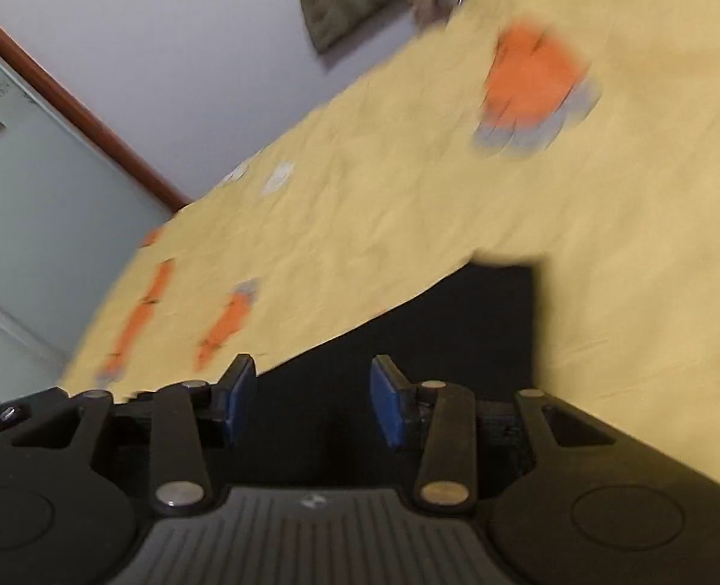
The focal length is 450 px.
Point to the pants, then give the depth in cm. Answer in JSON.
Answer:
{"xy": [449, 330], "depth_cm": 24.0}

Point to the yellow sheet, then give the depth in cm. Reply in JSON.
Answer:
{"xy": [631, 234], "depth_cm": 20.9}

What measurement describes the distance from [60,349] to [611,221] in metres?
1.23

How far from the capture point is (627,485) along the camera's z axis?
0.06 metres

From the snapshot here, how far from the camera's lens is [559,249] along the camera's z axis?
0.24 meters

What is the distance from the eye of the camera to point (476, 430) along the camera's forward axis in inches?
3.47

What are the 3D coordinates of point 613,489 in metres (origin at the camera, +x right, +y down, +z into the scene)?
(0.039, 0.031, 0.057)

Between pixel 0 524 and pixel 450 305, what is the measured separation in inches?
9.23

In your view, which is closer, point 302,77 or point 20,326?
point 20,326

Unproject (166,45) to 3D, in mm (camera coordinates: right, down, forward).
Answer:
(-603, -779, 1177)

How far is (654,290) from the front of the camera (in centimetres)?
18.5

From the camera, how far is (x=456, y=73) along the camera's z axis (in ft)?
1.44

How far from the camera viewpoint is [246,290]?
0.44 metres

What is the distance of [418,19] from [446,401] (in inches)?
47.07

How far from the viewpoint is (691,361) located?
155mm

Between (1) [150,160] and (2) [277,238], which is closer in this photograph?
(2) [277,238]

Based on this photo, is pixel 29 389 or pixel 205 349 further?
pixel 29 389

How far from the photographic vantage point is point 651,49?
25.6 centimetres

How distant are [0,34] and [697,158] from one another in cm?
194.1
